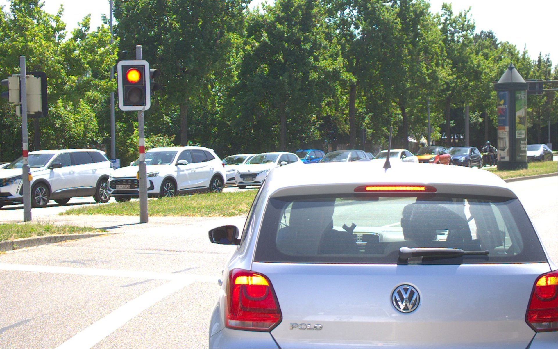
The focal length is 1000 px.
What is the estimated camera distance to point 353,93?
67.9 metres

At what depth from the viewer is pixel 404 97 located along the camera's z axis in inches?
2742

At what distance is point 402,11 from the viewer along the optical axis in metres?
58.6

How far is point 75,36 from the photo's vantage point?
36.9 metres

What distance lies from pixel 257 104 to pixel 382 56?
417 inches

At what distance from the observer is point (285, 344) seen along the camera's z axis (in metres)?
4.03

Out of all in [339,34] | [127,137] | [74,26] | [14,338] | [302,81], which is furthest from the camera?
[339,34]

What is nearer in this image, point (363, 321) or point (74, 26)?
point (363, 321)

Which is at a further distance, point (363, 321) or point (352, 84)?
point (352, 84)

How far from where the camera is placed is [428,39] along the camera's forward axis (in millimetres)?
61266

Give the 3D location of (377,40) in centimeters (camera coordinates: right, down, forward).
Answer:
(596, -770, 5913)

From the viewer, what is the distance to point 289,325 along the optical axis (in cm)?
406

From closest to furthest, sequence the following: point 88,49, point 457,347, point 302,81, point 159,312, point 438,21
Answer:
point 457,347, point 159,312, point 88,49, point 302,81, point 438,21

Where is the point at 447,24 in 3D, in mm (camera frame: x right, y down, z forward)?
(12386, -10526, 72241)

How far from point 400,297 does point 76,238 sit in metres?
12.9

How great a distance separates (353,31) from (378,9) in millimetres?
4399

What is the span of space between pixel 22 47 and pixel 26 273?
25225 mm

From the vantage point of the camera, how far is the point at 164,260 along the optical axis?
13838mm

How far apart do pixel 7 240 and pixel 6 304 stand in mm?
5125

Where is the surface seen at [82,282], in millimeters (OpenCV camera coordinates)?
(-2242, 1283, 11496)

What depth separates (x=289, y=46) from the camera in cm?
5313

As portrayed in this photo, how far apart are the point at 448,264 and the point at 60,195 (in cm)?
2516

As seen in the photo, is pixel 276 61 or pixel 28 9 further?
pixel 276 61
